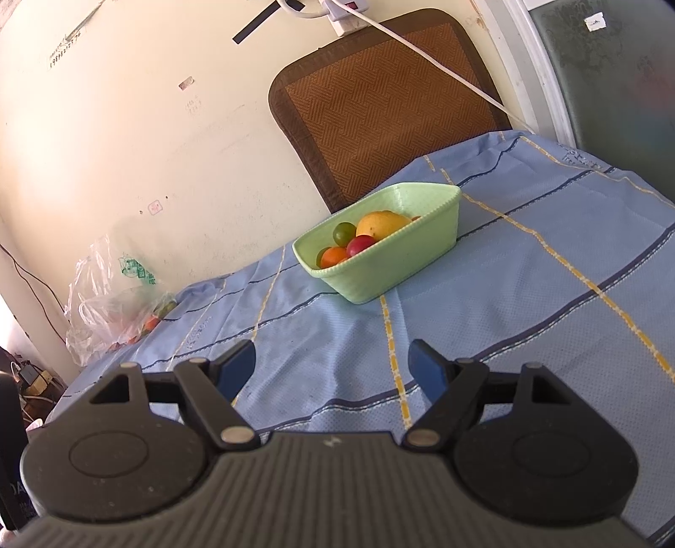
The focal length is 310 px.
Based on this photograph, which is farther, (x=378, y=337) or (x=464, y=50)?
(x=464, y=50)

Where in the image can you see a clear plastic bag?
(114, 304)

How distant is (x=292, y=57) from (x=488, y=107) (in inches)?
14.20

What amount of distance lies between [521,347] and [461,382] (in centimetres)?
11.9

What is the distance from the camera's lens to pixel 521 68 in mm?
398

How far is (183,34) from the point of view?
41.8cm

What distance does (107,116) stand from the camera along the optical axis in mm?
480

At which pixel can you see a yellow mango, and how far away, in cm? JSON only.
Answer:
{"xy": [379, 224], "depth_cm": 28.5}

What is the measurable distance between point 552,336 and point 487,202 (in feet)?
0.764

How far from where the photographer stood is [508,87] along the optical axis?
1.476 ft

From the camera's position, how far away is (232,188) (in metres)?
0.561

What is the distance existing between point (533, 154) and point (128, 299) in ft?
2.588

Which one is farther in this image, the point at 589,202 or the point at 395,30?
the point at 395,30

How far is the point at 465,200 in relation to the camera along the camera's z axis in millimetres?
385

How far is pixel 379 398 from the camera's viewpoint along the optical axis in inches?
7.63

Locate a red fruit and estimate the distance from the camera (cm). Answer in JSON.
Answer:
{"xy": [360, 244], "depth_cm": 27.5}

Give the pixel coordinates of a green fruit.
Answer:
(344, 232)

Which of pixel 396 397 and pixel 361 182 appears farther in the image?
pixel 361 182

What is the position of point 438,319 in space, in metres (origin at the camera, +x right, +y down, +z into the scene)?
(0.081, 0.036, 0.227)

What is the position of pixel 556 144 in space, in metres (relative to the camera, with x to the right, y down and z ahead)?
(0.332, -0.188, 0.349)

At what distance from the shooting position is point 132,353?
1.685ft

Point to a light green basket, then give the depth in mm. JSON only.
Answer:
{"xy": [400, 261], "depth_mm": 281}
